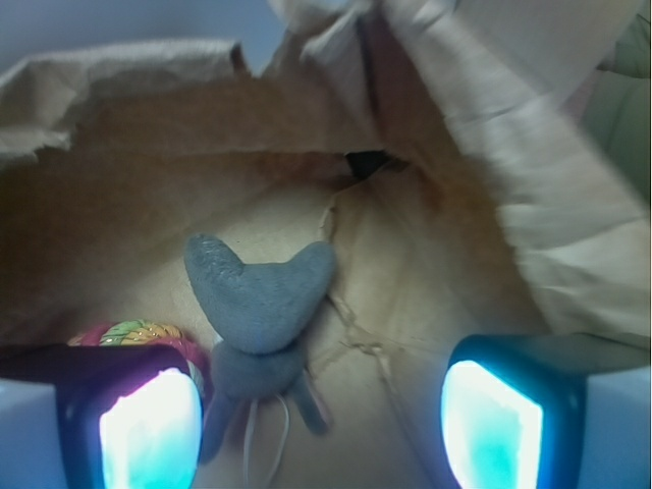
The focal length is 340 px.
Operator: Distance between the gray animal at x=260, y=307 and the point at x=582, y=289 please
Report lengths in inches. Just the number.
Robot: 3.6
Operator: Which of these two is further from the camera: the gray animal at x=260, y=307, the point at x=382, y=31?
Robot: gray animal at x=260, y=307
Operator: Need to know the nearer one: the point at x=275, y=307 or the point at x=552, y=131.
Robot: point at x=552, y=131
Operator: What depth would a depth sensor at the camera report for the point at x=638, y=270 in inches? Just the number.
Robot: 2.5
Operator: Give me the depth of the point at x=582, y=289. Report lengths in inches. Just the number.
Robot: 2.7
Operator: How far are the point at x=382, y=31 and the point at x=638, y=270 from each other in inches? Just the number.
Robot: 3.0
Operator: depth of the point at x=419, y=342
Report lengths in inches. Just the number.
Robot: 6.1
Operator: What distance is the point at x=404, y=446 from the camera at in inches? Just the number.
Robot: 5.5
